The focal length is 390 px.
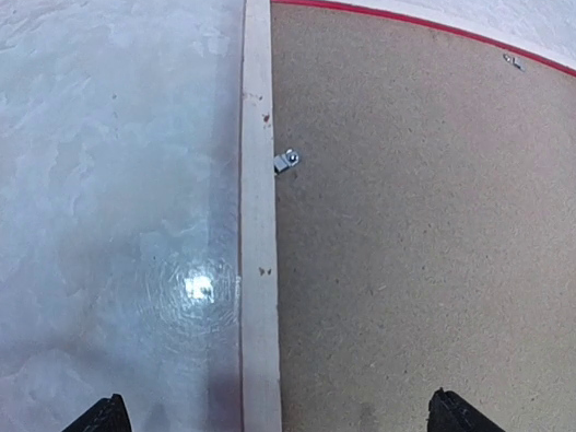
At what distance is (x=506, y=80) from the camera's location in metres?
0.249

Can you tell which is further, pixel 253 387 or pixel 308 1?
pixel 308 1

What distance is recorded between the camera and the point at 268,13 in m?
0.215

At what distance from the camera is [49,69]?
7.73 inches

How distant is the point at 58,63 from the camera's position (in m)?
0.198

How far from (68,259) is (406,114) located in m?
0.201

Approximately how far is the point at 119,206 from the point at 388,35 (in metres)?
0.201

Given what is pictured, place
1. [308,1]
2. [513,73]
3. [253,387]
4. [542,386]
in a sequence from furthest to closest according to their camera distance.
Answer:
[513,73]
[308,1]
[542,386]
[253,387]

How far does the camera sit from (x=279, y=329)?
0.547ft

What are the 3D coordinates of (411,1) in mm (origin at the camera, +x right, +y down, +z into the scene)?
(103, -176, 274)

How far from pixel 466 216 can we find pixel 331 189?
78 millimetres

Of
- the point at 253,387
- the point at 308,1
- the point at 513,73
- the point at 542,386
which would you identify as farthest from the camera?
the point at 513,73

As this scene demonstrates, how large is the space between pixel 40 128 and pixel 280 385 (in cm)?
18.5

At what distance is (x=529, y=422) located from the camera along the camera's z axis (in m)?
0.165

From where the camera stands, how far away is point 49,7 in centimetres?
21.3

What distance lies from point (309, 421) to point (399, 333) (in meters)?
0.059

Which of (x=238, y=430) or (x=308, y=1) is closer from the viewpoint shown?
(x=238, y=430)

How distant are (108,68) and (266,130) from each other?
10.8 cm

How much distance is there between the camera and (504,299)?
187 mm

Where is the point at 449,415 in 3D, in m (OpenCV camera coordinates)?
(0.040, 0.048, 0.080)

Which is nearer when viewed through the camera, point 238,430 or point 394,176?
point 238,430

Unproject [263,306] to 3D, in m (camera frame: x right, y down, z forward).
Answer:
(-0.010, 0.039, 0.165)

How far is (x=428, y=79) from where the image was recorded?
0.760 ft
